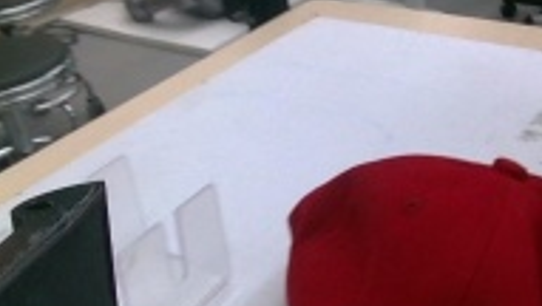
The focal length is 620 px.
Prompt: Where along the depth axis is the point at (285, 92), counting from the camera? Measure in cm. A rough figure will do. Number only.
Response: 55

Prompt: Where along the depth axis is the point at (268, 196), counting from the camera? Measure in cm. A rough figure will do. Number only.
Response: 42

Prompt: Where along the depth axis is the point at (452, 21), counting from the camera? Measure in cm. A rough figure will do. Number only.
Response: 67

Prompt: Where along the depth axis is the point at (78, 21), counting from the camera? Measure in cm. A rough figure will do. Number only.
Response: 272

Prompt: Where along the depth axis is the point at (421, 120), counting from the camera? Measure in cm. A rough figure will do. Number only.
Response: 48

